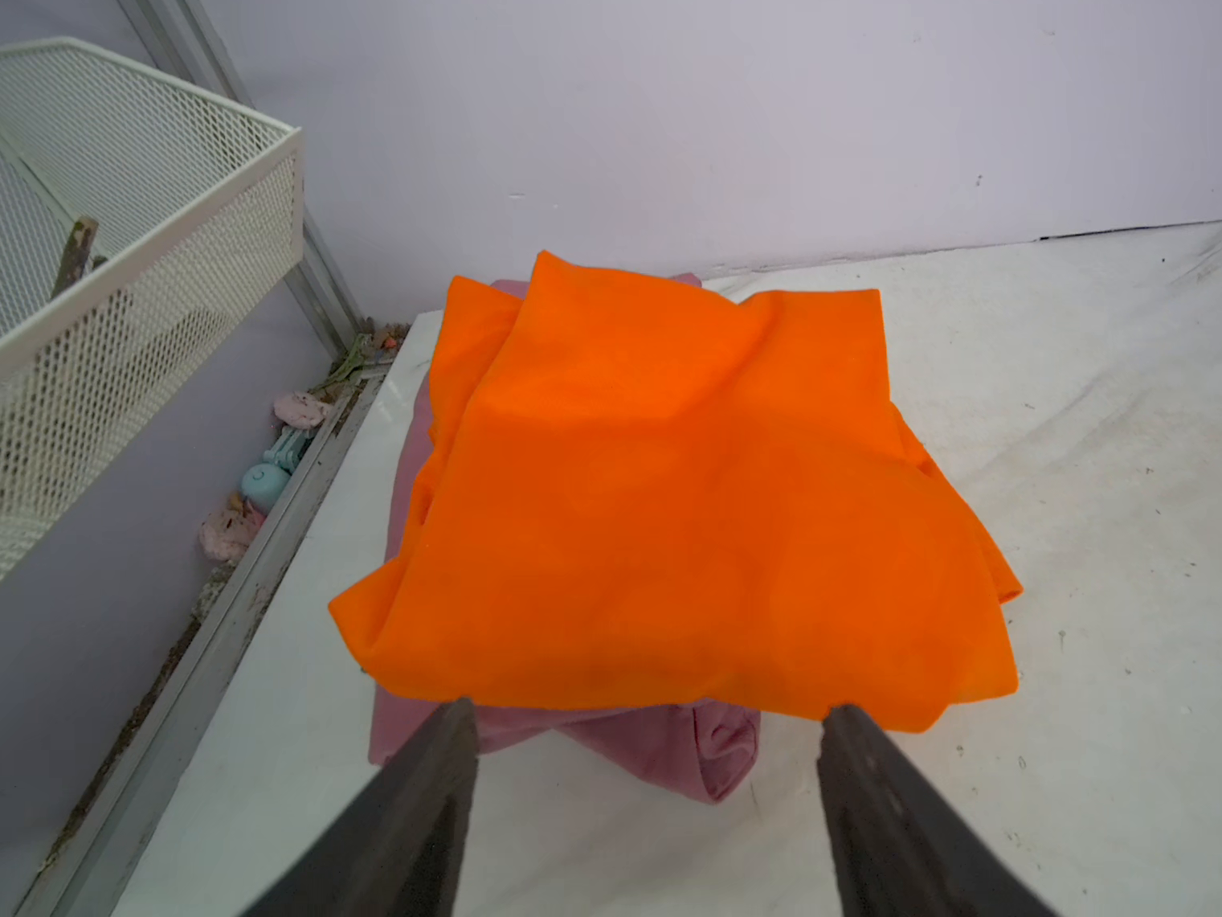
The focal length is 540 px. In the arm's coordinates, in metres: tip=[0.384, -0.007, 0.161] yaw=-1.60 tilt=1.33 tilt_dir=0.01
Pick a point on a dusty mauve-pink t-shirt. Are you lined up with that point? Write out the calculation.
Dusty mauve-pink t-shirt: at (648, 746)
Going straight down, the gripper lands at: (710, 913)
Error right in the image ≈ -0.020 m
Error up in the image ≈ 0.046 m
Image right, in the arm's axes = (cos(yaw), sin(yaw)) = (cos(-1.60), sin(-1.60)) = (-0.029, -1.000)
Image up, in the arm's axes = (-sin(yaw), cos(yaw)) = (1.000, -0.029)
Move = error right × image right + error up × image up = -0.020 × (-0.029, -1.000) + 0.046 × (1.000, -0.029) = (0.047, 0.019) m
Target = tip + move = (0.384, -0.007) + (0.047, 0.019) = (0.431, 0.012) m
Length of the move = √(0.047² + 0.019²) = 0.051 m
Lined up (within 0.02 m)? 0.051 ≥ 0.02, so no
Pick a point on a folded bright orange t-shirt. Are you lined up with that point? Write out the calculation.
Folded bright orange t-shirt: at (672, 497)
Going straight down, the gripper lands at: (710, 913)
Error right in the image ≈ -0.001 m
Error up in the image ≈ 0.097 m
Image right, in the arm's axes = (cos(yaw), sin(yaw)) = (cos(-1.60), sin(-1.60)) = (-0.029, -1.000)
Image up, in the arm's axes = (-sin(yaw), cos(yaw)) = (1.000, -0.029)
Move = error right × image right + error up × image up = -0.001 × (-0.029, -1.000) + 0.097 × (1.000, -0.029) = (0.097, -0.002) m
Target = tip + move = (0.384, -0.007) + (0.097, -0.002) = (0.481, -0.009) m
Length of the move = √(0.097² + (-0.002)²) = 0.097 m
Lined up (within 0.02 m)? 0.097 ≥ 0.02, so no
